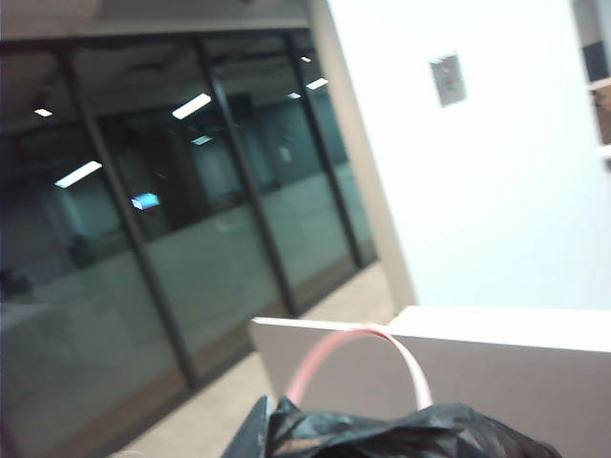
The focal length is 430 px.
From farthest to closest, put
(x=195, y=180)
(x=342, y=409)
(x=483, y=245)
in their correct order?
(x=195, y=180) → (x=483, y=245) → (x=342, y=409)

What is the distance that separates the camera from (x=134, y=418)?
2.912 m

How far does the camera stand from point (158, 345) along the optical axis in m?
3.081

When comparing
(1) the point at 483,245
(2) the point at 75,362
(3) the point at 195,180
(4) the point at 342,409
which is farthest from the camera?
(3) the point at 195,180

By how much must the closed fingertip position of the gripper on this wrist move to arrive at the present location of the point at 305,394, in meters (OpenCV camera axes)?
(-0.002, 0.310, 0.810)

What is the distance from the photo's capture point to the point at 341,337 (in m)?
0.558

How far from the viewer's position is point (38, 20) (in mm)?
2468

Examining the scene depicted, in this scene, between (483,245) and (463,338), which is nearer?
(463,338)

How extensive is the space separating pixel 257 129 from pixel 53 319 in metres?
2.205

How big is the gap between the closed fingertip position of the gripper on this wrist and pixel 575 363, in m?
0.530

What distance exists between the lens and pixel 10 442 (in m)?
2.436

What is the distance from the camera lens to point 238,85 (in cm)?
384.0

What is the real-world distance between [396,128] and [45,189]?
227.3 centimetres

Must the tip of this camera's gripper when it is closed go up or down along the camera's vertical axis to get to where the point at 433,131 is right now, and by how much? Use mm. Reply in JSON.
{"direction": "up", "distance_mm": 475}

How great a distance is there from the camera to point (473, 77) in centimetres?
192.8

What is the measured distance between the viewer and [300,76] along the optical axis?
14.154 feet

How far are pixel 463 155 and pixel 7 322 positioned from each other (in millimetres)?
2663

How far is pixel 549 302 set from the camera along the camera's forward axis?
6.915 feet

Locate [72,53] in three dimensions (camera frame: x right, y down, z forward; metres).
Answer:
(-1.609, -1.171, 2.935)

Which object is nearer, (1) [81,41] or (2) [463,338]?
(2) [463,338]

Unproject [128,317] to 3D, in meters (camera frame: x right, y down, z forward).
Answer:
(-1.241, 0.609, 2.964)

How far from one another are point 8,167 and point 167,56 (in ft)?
4.694

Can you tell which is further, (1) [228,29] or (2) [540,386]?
(1) [228,29]

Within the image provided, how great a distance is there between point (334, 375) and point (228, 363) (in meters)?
2.765

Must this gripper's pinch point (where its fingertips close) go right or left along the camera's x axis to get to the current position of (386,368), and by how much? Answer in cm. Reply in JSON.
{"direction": "right", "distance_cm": 13.3}

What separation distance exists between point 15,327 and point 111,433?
899 millimetres

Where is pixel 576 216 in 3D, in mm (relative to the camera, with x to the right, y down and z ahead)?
(1227, -54, 2020)
